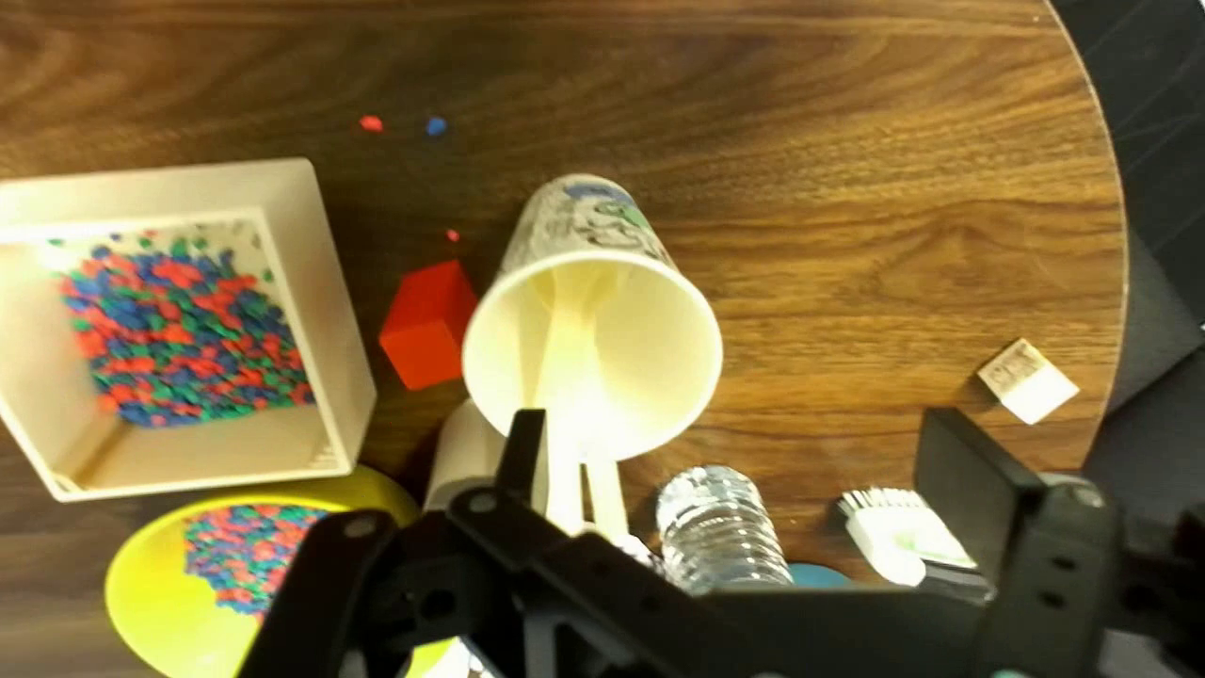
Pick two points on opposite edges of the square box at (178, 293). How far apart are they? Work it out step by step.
Physical size ≈ 14.1 cm
Edge pixels: (168, 169), (194, 489)
Apparent size = sqrt((194 - 168)^2 + (489 - 169)^2) = 321 px
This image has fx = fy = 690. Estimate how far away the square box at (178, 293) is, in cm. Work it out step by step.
Depth = focal length * physical size / apparent size = 690 * 14.1 / 321 = 30.3 cm
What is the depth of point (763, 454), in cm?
42.5
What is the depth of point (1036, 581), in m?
0.089
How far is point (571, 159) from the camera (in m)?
0.316
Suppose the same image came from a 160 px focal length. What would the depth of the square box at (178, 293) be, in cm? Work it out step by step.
Depth = focal length * physical size / apparent size = 160 * 14.1 / 321 = 7.0 cm
